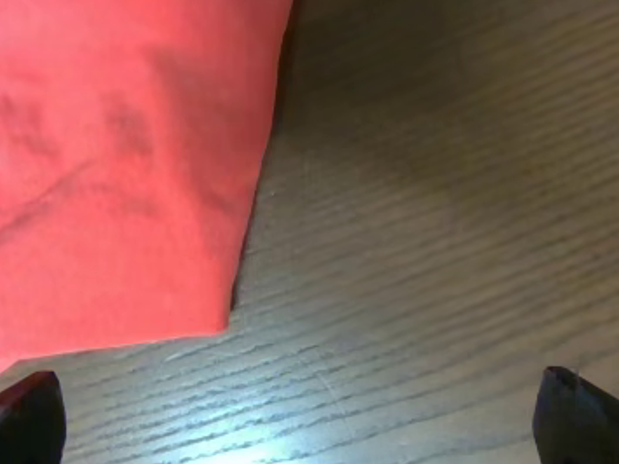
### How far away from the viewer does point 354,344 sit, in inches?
Roughly 8.0 inches.

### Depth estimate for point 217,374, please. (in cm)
Roughly 20.7 centimeters.

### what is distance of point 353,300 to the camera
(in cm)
Roughly 20.4 centimeters.

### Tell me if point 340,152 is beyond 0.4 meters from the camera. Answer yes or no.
No.

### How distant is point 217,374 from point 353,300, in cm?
Roughly 5.6 centimeters.

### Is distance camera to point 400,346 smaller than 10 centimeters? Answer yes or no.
No.

